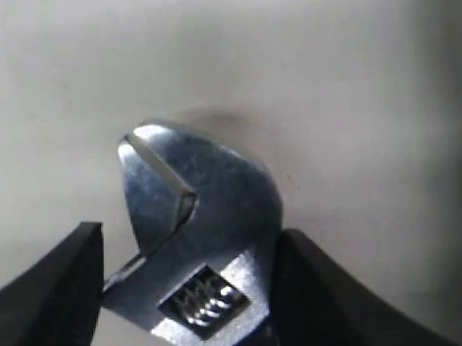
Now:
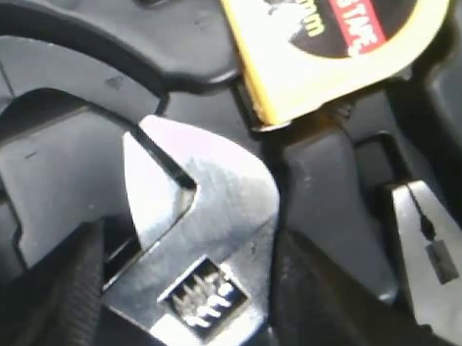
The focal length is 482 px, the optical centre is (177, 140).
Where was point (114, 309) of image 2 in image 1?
moved
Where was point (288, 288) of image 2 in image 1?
on the gripper
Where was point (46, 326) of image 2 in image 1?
on the gripper
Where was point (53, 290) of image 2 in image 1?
on the gripper
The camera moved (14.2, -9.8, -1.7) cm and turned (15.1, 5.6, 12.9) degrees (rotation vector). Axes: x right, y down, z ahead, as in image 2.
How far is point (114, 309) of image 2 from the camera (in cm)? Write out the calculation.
Same point in image 1: it moved, so can't triangulate
Depth ≈ 12.2 cm
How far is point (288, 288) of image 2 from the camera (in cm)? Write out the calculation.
Same point in image 1: it moves with the camera, so can't triangulate
Depth ≈ 10.6 cm
